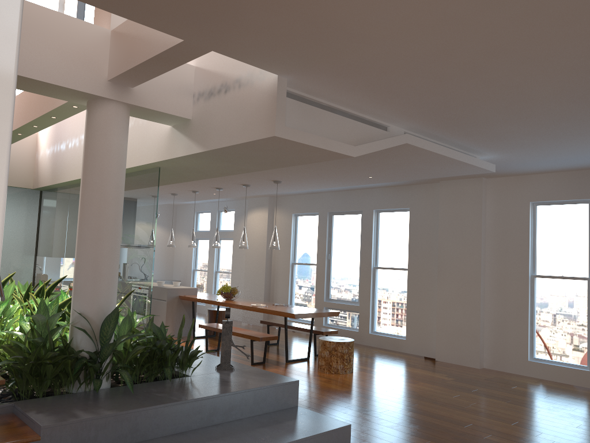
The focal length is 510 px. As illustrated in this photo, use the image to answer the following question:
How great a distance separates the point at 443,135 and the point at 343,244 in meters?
4.56

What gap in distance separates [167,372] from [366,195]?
566 cm

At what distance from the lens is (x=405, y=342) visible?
820 cm

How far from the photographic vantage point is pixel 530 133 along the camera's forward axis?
489 centimetres

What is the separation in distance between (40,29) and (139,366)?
2610 millimetres

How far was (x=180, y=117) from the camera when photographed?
4.39 meters

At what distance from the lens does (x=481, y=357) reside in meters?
7.19

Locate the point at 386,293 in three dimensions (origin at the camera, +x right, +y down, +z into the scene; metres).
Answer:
(1.55, 1.21, 8.64)

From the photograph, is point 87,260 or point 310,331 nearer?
point 87,260

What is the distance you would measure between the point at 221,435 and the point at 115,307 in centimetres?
129

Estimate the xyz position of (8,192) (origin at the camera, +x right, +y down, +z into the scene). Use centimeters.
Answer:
(-414, -41, 739)

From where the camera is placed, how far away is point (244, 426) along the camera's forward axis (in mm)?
3794

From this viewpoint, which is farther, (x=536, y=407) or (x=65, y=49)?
(x=536, y=407)

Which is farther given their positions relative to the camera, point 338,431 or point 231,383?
point 231,383

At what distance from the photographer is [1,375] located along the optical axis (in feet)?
13.8

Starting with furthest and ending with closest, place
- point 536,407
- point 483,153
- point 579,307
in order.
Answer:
point 579,307
point 483,153
point 536,407

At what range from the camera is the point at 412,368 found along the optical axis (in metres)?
6.95

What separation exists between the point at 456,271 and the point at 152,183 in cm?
462

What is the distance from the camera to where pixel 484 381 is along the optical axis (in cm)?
637

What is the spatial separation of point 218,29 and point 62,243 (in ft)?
16.2

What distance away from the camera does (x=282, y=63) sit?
3426mm

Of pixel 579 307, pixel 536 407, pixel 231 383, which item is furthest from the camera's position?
pixel 579 307

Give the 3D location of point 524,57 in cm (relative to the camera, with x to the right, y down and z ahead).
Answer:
(142, -101, 316)
